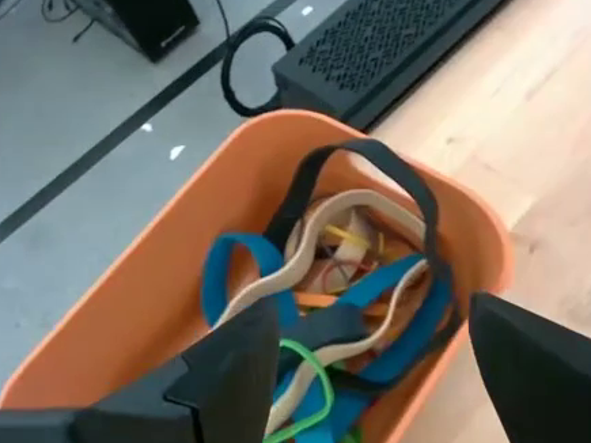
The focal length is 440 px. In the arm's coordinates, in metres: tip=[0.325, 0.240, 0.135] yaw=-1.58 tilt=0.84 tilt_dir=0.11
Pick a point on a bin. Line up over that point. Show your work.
Bin: at (151, 321)
Spot straight below the gripper: (384, 385)
Offset right in the image ≈ -0.120 m
Offset up in the image ≈ 0.032 m
Image right, in the arm's axes = (cos(yaw), sin(yaw)) = (cos(-1.58), sin(-1.58)) = (-0.009, -1.000)
Image up, in the arm's axes = (-sin(yaw), cos(yaw)) = (1.000, -0.009)
Move = offset right × image right + offset up × image up = -0.120 × (-0.009, -1.000) + 0.032 × (1.000, -0.009) = (0.033, 0.120) m
New position = tip + move = (0.325, 0.240) + (0.033, 0.120) = (0.358, 0.360) m
Distance to move = √(0.033² + 0.120²) = 0.124 m
Lined up to begin with (within 0.02 m)? 0.124 ≥ 0.02, so no
